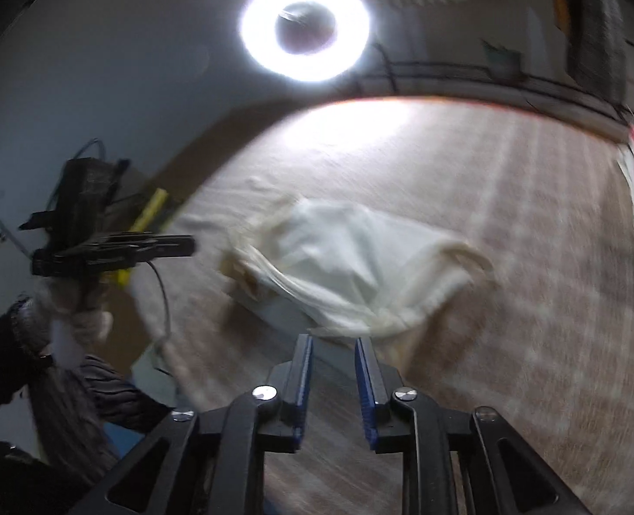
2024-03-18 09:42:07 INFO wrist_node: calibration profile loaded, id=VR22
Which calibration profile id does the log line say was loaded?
The log line says profile VR22 was loaded.
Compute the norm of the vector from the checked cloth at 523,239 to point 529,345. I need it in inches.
4.1
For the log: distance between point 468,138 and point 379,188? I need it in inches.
6.6
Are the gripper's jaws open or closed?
The gripper's jaws are open, with a gap between them.
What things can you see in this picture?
I can see a crumpled cream-white cloth, a table with a checked covering, a bright ring-shaped light, dark gripper jaws, and a gloved hand with another dark device on the left.
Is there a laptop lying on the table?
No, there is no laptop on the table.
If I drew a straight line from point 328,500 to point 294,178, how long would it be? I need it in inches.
16.1
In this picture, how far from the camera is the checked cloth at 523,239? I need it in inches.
7.6
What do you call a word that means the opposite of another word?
A word with the opposite meaning is called an antonym.
